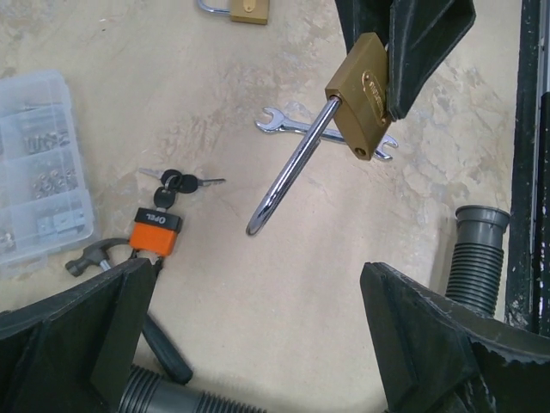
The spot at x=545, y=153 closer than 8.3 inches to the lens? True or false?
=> False.
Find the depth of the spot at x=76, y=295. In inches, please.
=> 3.9
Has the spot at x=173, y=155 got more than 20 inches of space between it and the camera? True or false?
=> False.
